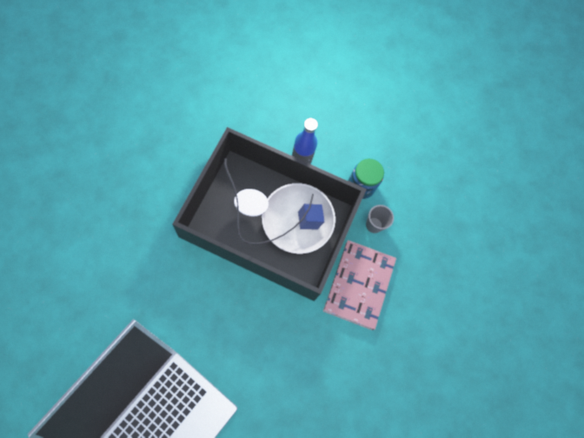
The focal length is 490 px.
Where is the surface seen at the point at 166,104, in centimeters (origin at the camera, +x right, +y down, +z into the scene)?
(-36.9, -33.6, 141.2)

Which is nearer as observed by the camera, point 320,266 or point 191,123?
point 320,266

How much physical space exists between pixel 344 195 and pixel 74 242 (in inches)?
28.86

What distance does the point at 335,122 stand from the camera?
1.45m

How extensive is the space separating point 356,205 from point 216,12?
31.21 inches

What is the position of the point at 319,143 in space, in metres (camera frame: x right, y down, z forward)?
(0.080, -0.219, 1.420)

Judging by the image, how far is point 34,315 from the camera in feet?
3.92

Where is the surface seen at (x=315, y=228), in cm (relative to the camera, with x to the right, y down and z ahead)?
(6.4, 2.7, 130.4)

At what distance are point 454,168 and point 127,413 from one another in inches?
43.35

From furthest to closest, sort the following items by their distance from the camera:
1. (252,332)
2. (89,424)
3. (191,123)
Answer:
1. (191,123)
2. (252,332)
3. (89,424)

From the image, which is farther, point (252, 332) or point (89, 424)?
point (252, 332)

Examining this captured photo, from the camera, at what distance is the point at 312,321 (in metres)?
1.26

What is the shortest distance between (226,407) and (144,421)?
7.66 inches

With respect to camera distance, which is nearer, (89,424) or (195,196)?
(89,424)

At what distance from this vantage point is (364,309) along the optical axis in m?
1.26

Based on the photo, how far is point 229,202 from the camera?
4.381 feet

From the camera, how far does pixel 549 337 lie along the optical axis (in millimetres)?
1307

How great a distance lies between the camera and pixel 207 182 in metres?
1.29

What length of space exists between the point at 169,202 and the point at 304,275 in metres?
0.42

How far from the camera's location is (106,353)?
1.03 m

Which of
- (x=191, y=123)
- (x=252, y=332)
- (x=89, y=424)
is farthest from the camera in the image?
(x=191, y=123)

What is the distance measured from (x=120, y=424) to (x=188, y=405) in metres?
0.16

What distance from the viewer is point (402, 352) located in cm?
125.8
